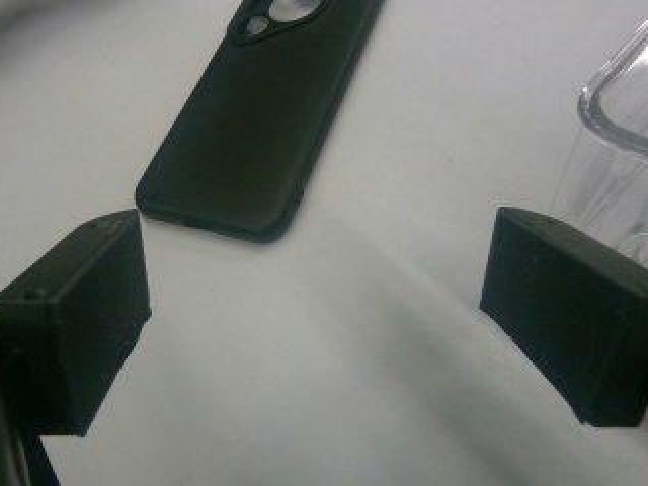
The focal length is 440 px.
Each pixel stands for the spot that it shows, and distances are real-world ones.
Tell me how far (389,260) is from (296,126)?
0.236 feet

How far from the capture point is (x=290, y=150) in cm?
18.3

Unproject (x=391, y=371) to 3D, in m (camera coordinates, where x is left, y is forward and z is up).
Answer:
(-0.021, 0.142, -0.041)

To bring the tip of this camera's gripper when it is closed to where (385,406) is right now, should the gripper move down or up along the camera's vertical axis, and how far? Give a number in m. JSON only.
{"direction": "down", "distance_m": 0.042}

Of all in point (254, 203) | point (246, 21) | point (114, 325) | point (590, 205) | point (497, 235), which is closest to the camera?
point (114, 325)

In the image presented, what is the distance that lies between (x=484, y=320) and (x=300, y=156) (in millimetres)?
93

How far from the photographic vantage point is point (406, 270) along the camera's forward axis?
0.515 ft

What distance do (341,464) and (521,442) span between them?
5.1cm

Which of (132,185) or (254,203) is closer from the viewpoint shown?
(254,203)

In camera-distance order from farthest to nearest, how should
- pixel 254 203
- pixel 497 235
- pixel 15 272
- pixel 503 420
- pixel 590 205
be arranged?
pixel 15 272 → pixel 254 203 → pixel 590 205 → pixel 503 420 → pixel 497 235

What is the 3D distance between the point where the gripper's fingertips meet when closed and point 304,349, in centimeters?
4.9

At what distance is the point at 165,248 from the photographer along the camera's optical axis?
0.613 ft

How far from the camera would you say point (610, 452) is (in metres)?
0.12

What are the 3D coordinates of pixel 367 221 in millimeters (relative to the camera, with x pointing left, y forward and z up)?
(-16, 170, 8)

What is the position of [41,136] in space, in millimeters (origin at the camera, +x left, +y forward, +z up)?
(169, 248, 64)

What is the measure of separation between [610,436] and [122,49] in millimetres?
305

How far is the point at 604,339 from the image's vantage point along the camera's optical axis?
75 millimetres

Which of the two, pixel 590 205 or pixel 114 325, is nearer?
pixel 114 325

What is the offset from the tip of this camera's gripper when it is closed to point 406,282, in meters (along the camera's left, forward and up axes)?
(-0.029, 0.042, -0.005)

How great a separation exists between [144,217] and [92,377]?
0.453 ft

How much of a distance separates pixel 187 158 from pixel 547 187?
145 millimetres

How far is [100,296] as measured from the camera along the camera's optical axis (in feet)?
0.25

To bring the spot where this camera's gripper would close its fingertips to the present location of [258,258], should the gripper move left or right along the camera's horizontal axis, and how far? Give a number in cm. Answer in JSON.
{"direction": "left", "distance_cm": 2.5}

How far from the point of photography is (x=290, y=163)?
0.591 ft

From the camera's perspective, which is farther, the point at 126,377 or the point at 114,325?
the point at 126,377

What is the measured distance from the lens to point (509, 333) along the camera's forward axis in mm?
100

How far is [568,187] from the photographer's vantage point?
0.16 meters
